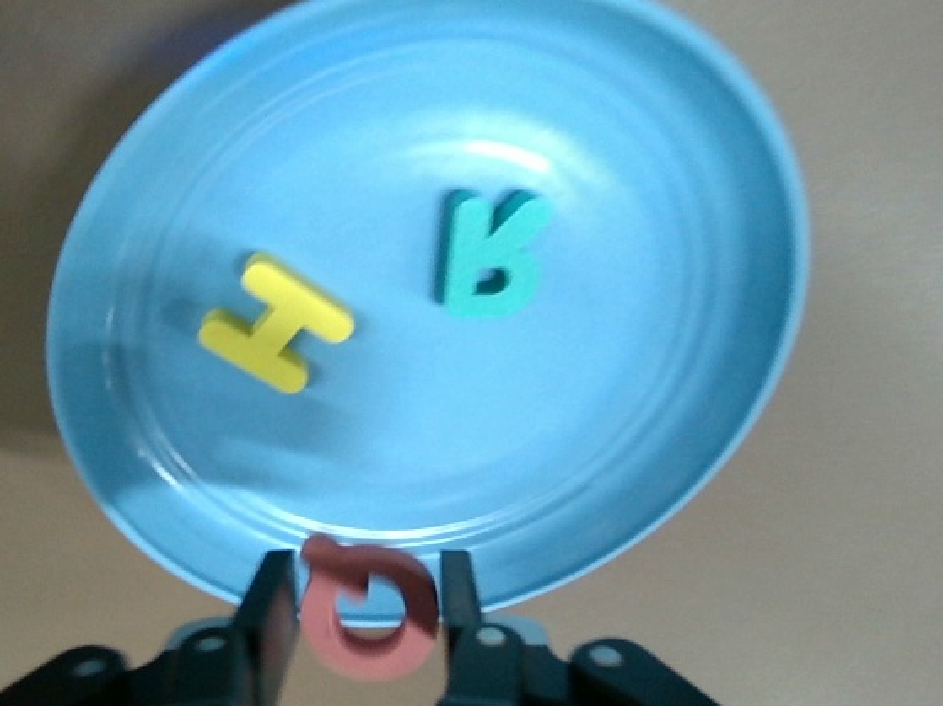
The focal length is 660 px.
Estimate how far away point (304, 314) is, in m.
0.17
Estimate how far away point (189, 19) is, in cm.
13.5
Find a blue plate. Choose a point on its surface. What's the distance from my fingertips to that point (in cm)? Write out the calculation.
Where the fingertips would meet: at (367, 582), depth ≈ 16.4 cm
Blue plate: at (677, 159), depth ≈ 16.6 cm
Ahead = object depth - fingertip depth = 16.6 - 16.4 = 0.2 cm
Right of the fingertips ≈ 7.9 cm
Down from the fingertips ≈ -10.7 cm
Straight-line distance = √(ahead² + right² + down²) = √(0.2² + 7.9² + (-10.7)²) = 13.3 cm
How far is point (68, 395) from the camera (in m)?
0.15
